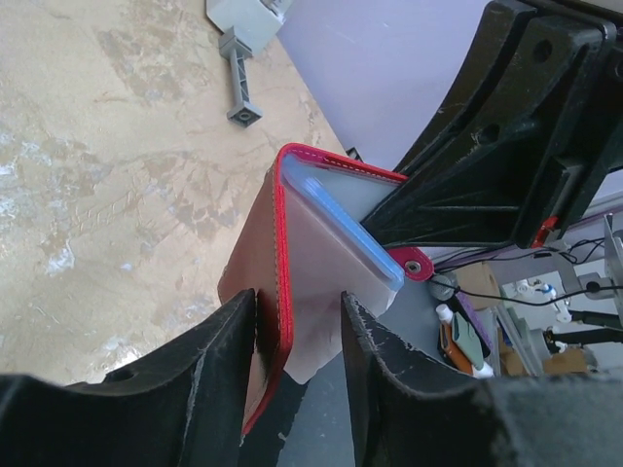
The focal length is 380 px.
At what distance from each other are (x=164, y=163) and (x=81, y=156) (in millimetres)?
80

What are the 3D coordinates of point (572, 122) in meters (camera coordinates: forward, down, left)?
(0.147, -0.045, -0.100)

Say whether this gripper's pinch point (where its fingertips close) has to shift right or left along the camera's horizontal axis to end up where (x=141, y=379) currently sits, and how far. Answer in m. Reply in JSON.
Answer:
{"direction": "left", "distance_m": 0.024}

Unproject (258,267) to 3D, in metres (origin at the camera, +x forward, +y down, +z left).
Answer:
(0.146, 0.012, 0.023)

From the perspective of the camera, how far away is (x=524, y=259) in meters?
0.831

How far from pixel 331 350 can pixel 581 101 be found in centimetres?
13.7

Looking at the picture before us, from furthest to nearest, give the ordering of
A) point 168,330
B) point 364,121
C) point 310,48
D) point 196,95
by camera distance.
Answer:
point 364,121 > point 310,48 > point 196,95 > point 168,330

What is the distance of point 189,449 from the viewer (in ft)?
0.219

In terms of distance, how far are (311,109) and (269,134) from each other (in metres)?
0.180

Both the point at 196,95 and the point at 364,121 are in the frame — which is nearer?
the point at 196,95

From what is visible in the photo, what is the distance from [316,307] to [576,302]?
1464 millimetres

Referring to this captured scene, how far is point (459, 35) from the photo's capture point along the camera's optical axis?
613 mm

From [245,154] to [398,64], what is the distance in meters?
0.357

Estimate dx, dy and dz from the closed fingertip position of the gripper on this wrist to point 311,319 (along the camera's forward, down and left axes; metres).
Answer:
(0.006, 0.009, -0.005)

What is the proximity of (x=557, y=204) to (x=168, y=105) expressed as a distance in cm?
37.5

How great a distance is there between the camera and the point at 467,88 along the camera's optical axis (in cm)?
16.6

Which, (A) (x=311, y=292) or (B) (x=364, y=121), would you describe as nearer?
(A) (x=311, y=292)

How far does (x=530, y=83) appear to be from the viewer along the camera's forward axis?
5.46 inches

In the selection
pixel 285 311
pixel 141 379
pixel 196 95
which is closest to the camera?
pixel 141 379

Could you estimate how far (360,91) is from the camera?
0.709 m

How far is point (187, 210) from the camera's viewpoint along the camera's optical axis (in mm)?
374

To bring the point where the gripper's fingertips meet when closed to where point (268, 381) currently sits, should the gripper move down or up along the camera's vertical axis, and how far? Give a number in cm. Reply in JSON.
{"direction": "down", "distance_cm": 2.2}

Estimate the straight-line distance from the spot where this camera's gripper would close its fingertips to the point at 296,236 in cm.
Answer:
2.4

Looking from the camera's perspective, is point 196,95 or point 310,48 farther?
point 310,48

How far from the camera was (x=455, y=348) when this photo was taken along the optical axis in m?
0.759

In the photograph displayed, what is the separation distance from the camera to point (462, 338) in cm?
77.5

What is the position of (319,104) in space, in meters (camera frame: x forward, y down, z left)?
(0.740, -0.258, -0.004)
